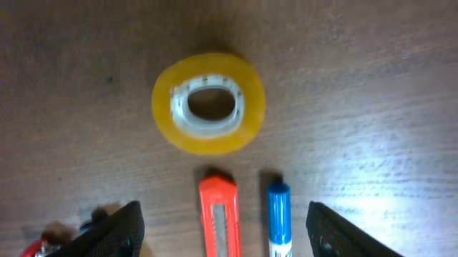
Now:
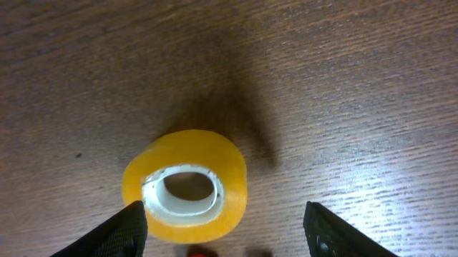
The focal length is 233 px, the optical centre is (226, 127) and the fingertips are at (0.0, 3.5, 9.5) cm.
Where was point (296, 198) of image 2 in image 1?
[308, 121]
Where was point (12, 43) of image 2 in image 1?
out of view
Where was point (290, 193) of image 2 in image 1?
[303, 116]
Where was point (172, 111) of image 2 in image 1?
[197, 34]
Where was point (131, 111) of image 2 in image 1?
[160, 33]
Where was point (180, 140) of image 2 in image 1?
[205, 56]
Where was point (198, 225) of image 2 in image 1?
[219, 136]
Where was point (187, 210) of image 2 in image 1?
[209, 125]
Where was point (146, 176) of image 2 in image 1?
[175, 87]
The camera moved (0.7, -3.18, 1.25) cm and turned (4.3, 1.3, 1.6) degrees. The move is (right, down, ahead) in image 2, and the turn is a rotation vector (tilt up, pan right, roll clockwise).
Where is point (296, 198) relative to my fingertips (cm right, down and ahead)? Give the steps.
Match in image 1: (308, 121)
Lens distortion: small
With the camera's turn undone = (308, 121) rotated by (-4.3, -1.3, -1.6) degrees = (302, 136)
Shift in y = 136 - 198 = -62 px
Pixels from centre = 136 - 127 = 9 px
Depth = (focal length × move down - pixels from centre × move ahead) / shift = (233 × (-3.18) - 9 × 1.25) / (-62) = (-740.94 - 11.25) / (-62) = -752.19 / (-62) = 12.1 cm
Right of the camera = (x - centre x) × depth / focal length = (296 - 226) × 12.1 / 233 = 3.6 cm
Down from the camera = (y - centre y) × depth / focal length = (198 - 127) × 12.1 / 233 = 3.7 cm
Offset = (right, down, depth) - fingertips = (3.6, 3.7, 12.1) - (0.0, 3.5, 9.5) = (3.6, 0.2, 2.6) cm
Between the fingers? no
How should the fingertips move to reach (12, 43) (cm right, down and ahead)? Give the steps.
Match in image 1: out of view, so can't triangulate
Estimated depth ≈ 11.2 cm
Right of the camera = (x - centre x) × depth / focal length = (12 - 226) × 11.2 / 233 = -10.3 cm
Down from the camera = (y - centre y) × depth / focal length = (43 - 127) × 11.2 / 233 = -4.0 cm
Offset = (right, down, depth) - fingertips = (-10.3, -4.0, 11.2) - (0.0, 3.5, 9.5) = (-10.3, -7.5, 1.7) cm
Between the fingers? no
